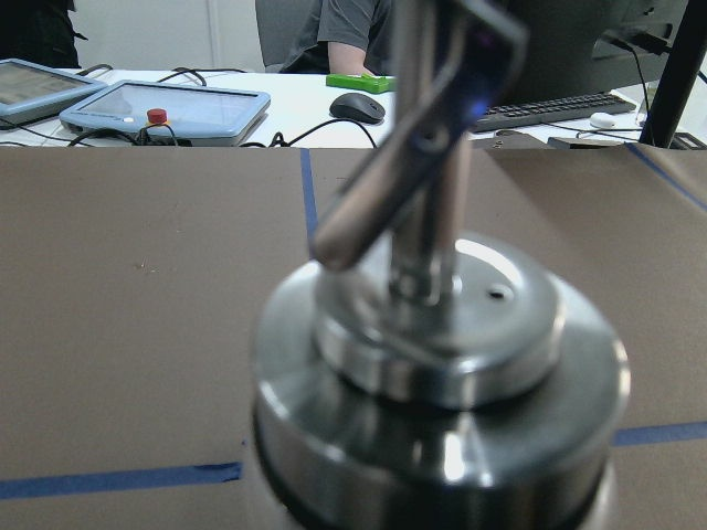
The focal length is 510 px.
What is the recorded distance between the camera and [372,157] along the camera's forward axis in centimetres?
10.6

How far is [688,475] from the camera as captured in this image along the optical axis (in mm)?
262

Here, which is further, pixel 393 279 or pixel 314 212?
pixel 314 212

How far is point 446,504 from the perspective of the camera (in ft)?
0.355

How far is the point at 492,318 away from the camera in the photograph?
0.121 m

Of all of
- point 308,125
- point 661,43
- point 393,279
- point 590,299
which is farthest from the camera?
point 308,125

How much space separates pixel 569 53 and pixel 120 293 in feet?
1.968

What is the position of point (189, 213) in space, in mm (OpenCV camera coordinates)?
(-144, -43, 445)

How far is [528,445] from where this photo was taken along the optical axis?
112 mm

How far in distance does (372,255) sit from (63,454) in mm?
210

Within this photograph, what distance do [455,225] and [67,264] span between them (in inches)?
13.64

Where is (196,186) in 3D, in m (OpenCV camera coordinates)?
(-0.151, -0.074, 0.487)

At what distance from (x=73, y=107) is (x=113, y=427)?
74.9cm

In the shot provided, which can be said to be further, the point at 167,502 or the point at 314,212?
the point at 314,212

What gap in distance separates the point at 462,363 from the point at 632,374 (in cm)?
26.1

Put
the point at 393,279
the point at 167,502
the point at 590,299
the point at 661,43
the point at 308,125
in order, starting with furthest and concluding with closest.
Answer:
the point at 308,125
the point at 661,43
the point at 590,299
the point at 167,502
the point at 393,279

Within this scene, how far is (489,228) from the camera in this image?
1.498ft

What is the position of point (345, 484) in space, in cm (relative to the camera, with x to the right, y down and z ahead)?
(-0.2, 4.8, 11.2)

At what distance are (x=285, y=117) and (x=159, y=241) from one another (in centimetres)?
58.8

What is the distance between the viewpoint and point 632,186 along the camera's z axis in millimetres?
549

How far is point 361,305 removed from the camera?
0.405 ft

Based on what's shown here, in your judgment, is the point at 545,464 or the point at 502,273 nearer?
the point at 545,464

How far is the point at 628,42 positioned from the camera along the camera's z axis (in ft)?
2.290
